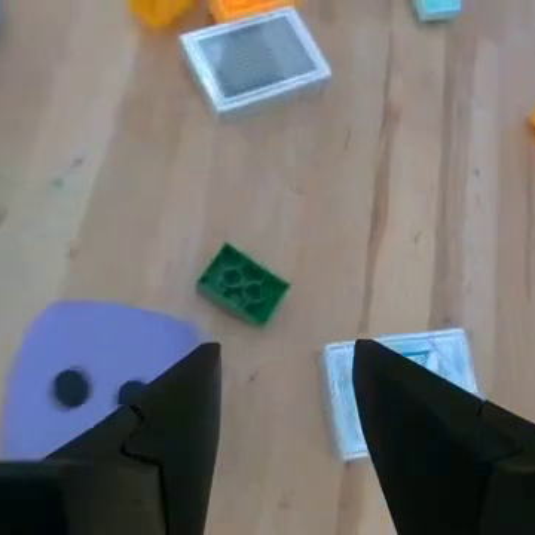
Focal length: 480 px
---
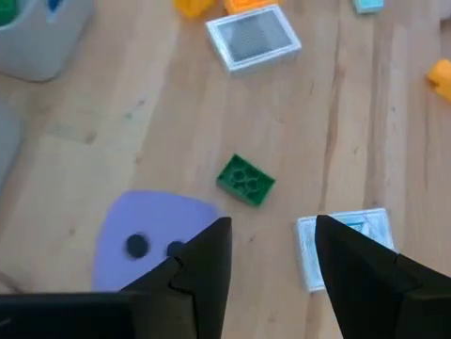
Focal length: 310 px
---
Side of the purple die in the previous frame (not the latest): left.
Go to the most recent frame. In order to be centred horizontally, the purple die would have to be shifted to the right.
